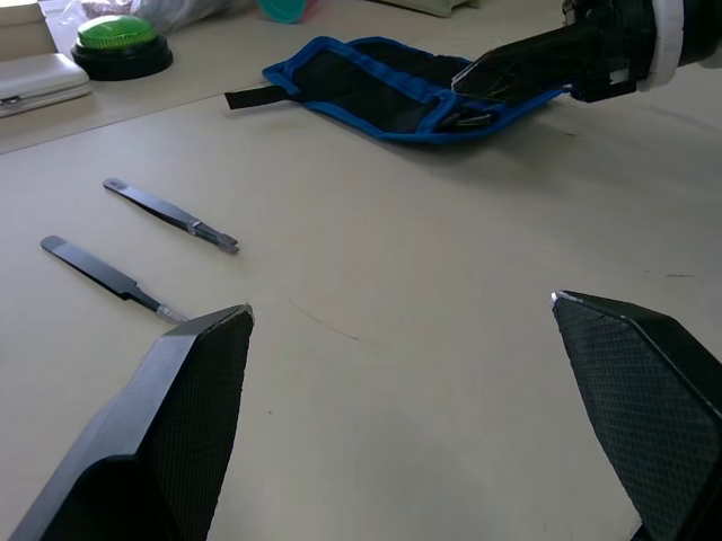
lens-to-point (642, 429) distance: 71mm
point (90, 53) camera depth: 384mm
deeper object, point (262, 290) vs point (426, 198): point (426, 198)
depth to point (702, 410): 59mm
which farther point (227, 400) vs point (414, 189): point (414, 189)
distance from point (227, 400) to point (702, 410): 76mm
